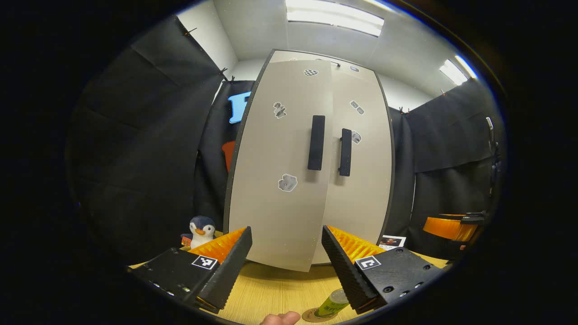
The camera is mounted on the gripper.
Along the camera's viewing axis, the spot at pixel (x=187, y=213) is 82.5cm out.
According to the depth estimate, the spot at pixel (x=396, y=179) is 101.0cm from the camera.
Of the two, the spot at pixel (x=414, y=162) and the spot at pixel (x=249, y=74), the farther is the spot at pixel (x=249, y=74).
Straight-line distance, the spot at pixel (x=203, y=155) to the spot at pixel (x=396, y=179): 159.3cm.
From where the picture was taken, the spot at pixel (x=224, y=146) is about 97.3cm away.
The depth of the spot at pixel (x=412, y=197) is 98.5cm.
